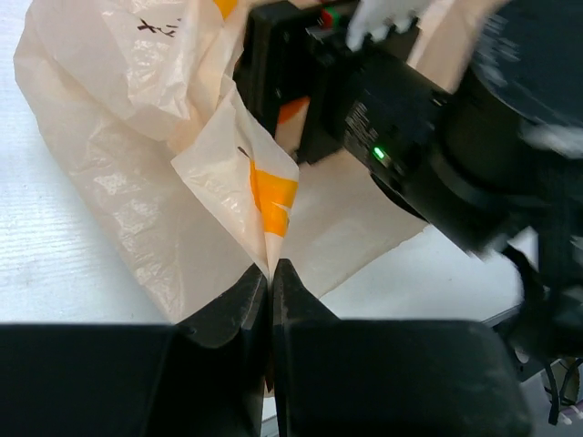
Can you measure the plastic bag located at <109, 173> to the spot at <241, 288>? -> Roughly 0.158 meters.
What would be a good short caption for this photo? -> Robot gripper pinching a crumpled bag
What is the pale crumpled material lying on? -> A white surface
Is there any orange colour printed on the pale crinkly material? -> Yes, there are orange patches on it.
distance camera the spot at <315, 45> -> Roughly 0.163 meters.
